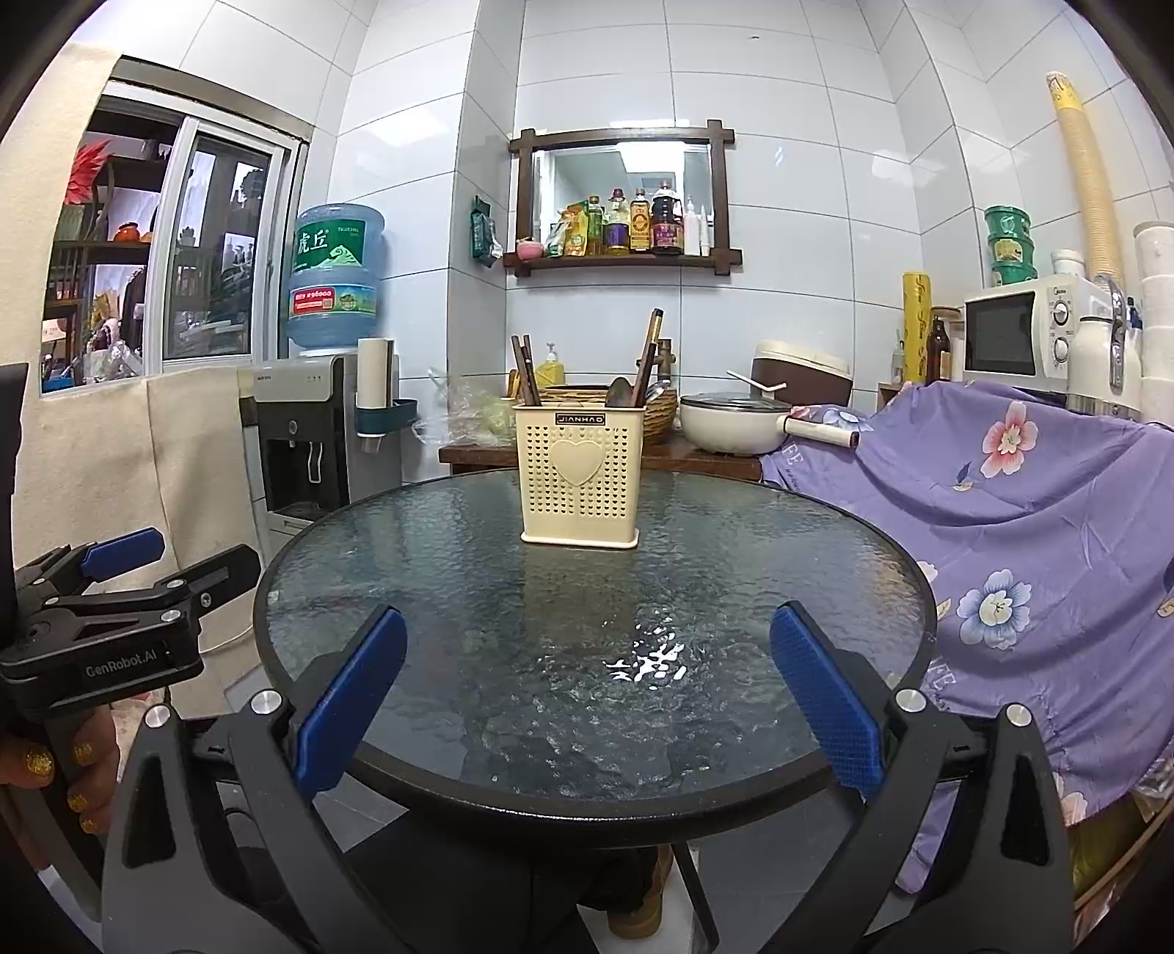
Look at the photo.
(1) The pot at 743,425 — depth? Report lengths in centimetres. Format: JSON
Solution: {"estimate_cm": 97.7}
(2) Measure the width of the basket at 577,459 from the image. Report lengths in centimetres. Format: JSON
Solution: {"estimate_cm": 13.2}
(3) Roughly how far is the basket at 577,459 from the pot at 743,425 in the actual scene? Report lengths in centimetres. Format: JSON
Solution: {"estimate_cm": 61.8}
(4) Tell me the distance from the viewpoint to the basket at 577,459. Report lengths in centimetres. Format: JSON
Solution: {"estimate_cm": 48.7}
